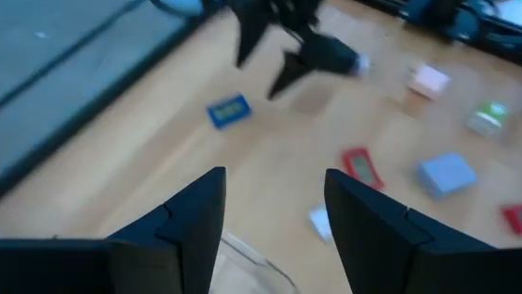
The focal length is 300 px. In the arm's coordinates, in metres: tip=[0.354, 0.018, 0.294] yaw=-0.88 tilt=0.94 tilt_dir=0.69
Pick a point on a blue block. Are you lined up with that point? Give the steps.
Blue block: at (446, 175)
Going straight down, the gripper lands at: (257, 285)
Gap right in the image ≈ 0.250 m
Gap up in the image ≈ 0.124 m
Image right, in the arm's axes = (cos(yaw), sin(yaw)) = (cos(-0.88), sin(-0.88)) = (0.637, -0.771)
Image up, in the arm's axes = (-sin(yaw), cos(yaw)) = (0.771, 0.637)
Move = gap right × image right + gap up × image up = 0.250 × (0.637, -0.771) + 0.124 × (0.771, 0.637) = (0.255, -0.114) m
Target = tip + move = (0.354, 0.018) + (0.255, -0.114) = (0.609, -0.096) m
Length of the move = √(0.255² + (-0.114)²) = 0.279 m
Lined up (within 0.02 m)? 0.279 ≥ 0.02, so no
